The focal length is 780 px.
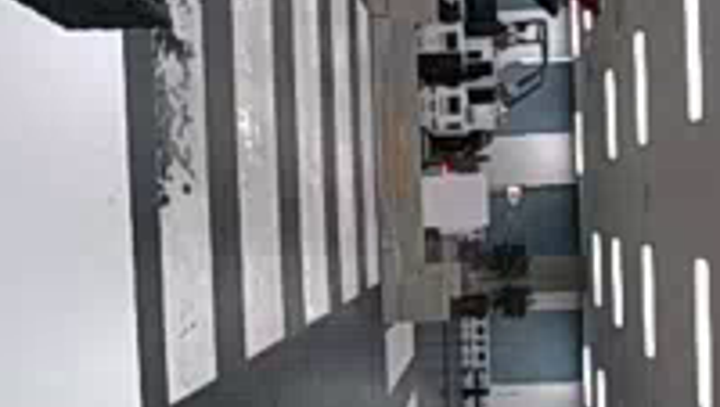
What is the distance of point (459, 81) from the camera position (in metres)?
9.175

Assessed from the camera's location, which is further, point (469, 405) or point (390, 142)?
point (469, 405)

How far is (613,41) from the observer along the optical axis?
28.687ft

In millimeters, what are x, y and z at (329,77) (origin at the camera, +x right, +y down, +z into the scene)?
(-173, -784, 4961)

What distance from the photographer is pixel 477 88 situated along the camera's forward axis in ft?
30.662

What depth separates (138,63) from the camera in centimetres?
239.0

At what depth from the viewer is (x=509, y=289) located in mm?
10707

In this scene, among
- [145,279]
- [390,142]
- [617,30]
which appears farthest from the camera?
[617,30]

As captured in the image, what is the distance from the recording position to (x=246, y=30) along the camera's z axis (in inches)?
133.67

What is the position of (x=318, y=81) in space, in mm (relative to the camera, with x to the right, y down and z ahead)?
(-225, -714, 4660)

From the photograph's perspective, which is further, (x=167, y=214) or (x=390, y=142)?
(x=390, y=142)

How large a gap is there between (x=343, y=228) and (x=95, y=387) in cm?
459.7

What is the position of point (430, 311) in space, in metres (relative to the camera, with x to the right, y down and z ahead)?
(0.624, 0.939, 6.744)

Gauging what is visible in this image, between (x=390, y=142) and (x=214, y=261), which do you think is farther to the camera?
(x=390, y=142)

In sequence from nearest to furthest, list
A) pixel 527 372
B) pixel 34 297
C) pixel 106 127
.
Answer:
pixel 34 297
pixel 106 127
pixel 527 372

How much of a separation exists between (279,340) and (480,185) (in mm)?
5564

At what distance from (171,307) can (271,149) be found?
1.303m

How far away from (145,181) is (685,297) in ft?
18.320

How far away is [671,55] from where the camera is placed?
701.6 cm

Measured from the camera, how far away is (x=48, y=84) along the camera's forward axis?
550 mm

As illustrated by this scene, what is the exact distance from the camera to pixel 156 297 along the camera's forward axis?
2.426m

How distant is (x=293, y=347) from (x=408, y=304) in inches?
117.70

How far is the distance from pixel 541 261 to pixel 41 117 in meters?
10.463
